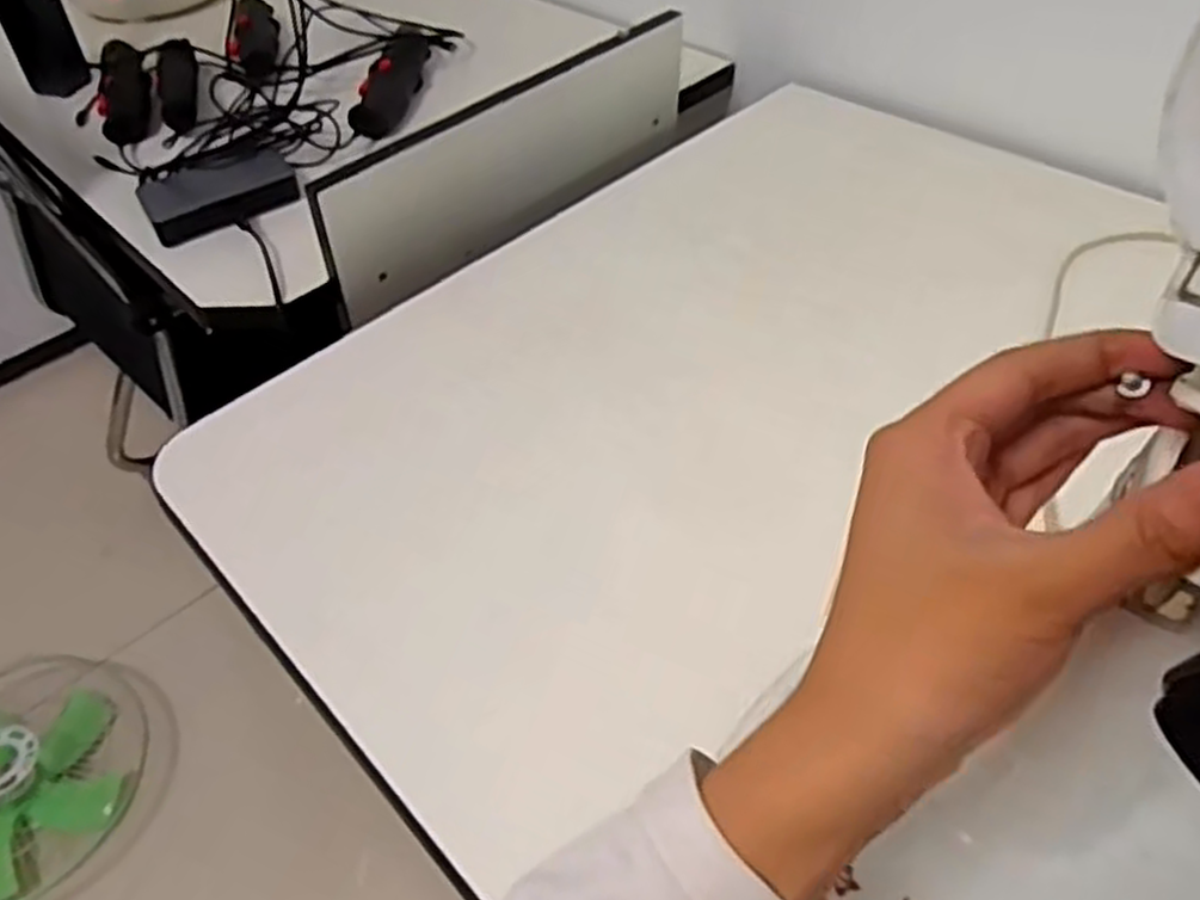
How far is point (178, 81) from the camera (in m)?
0.96
